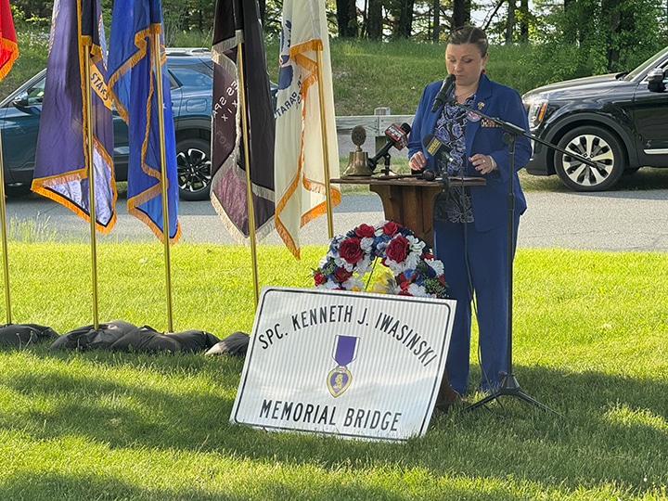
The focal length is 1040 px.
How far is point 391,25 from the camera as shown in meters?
43.1

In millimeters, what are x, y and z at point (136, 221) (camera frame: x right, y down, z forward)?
(-2428, -360, 12758)

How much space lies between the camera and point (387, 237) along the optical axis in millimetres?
5484

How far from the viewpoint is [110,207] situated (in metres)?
7.43

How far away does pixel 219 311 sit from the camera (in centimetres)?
815

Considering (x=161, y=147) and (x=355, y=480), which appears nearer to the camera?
(x=355, y=480)

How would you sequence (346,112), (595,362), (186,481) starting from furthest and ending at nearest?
(346,112), (595,362), (186,481)

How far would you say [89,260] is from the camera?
10008 mm

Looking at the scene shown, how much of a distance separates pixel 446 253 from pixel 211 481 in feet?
6.54

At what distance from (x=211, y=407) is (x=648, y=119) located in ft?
32.3

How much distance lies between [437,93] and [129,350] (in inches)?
106

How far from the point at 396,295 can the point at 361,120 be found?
38.4 ft

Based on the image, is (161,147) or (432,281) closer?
(432,281)

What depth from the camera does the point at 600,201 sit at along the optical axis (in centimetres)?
1330

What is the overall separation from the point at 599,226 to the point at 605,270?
2631mm

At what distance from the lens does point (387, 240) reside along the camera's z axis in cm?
548

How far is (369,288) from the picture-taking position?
7.07m

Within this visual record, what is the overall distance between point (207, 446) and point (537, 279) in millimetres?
4525

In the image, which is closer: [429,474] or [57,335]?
[429,474]

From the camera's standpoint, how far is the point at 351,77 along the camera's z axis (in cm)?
2514

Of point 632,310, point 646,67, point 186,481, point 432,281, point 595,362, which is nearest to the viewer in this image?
point 186,481

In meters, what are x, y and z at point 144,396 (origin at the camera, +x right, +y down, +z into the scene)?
(-1.07, 0.82, 5.82)

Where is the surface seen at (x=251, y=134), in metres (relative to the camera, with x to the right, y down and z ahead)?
(-0.55, -0.77, 6.89)
